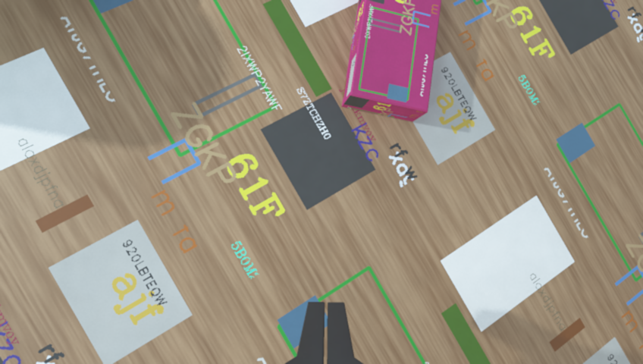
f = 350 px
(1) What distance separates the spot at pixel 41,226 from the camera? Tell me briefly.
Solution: The z-distance from the camera to the spot at pixel 41,226 is 0.169 m.
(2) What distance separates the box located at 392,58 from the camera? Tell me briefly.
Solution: The z-distance from the camera to the box located at 392,58 is 0.186 m.
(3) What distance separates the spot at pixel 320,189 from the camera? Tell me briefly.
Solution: The z-distance from the camera to the spot at pixel 320,189 is 0.194 m.
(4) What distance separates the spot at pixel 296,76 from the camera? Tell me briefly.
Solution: The z-distance from the camera to the spot at pixel 296,76 is 0.198 m.
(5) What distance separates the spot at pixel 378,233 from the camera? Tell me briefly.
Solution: The z-distance from the camera to the spot at pixel 378,233 is 0.197 m.
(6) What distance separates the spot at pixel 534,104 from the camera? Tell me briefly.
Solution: The z-distance from the camera to the spot at pixel 534,104 is 0.223 m.
